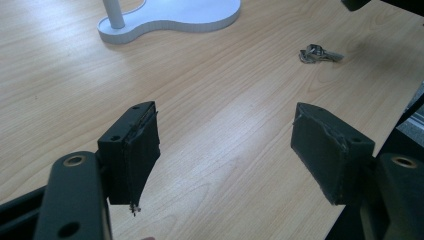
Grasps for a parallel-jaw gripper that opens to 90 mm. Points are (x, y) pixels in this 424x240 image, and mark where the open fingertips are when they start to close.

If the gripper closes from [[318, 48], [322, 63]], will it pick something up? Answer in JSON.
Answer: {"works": true}

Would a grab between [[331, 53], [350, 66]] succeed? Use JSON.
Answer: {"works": false, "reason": "slips"}

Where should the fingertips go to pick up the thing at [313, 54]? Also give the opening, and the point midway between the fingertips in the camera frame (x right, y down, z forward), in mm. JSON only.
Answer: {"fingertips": [[307, 66], [332, 48]], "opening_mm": 71, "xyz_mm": [163, -95, 325]}

